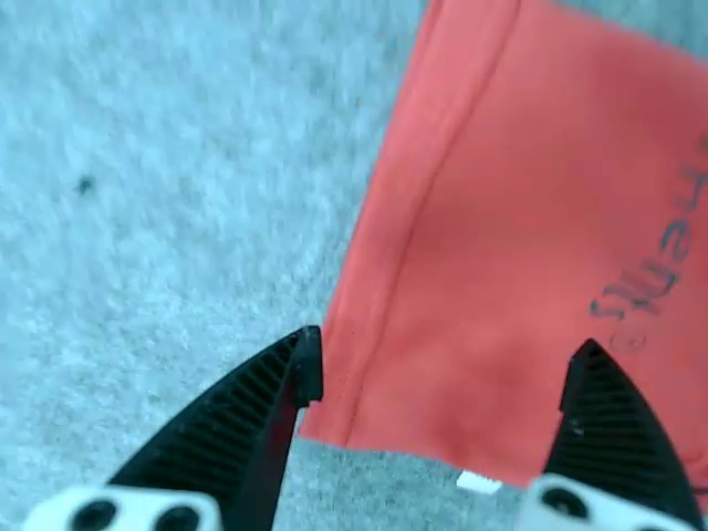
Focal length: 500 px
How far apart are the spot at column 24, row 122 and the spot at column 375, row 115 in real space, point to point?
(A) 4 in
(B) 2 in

A

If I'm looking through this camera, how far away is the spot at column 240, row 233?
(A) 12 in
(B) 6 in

B

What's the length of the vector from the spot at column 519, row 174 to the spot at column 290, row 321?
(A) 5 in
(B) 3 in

B

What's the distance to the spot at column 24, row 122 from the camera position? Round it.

6 in

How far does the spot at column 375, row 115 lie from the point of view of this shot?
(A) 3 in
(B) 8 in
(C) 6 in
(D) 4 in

C

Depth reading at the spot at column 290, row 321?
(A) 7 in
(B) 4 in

A

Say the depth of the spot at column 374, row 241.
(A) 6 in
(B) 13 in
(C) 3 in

A

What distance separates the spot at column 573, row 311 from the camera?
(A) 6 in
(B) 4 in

A

